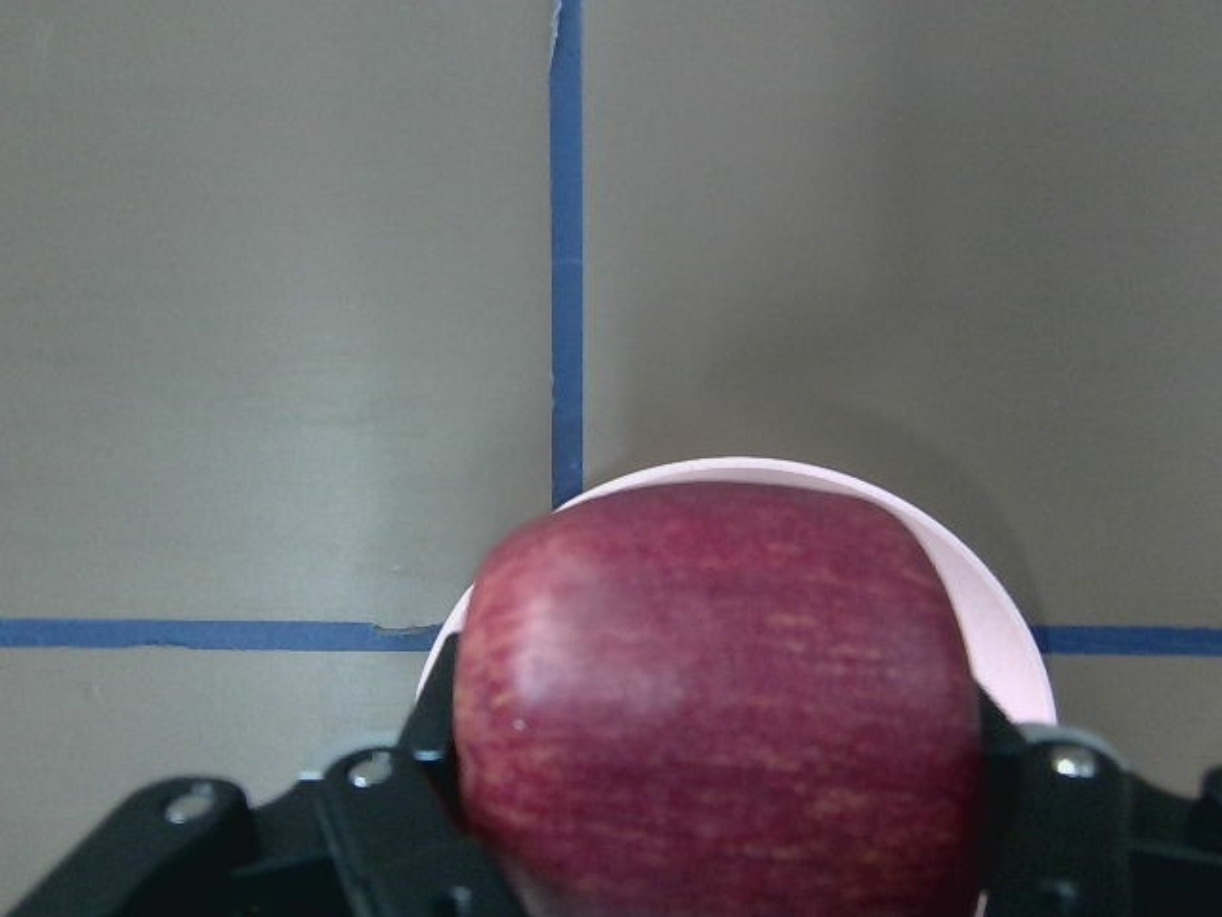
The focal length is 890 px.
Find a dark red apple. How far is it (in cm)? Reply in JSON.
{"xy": [715, 688], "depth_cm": 10.6}
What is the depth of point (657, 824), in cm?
10.3
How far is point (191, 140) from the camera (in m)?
0.270
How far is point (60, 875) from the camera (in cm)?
9.2
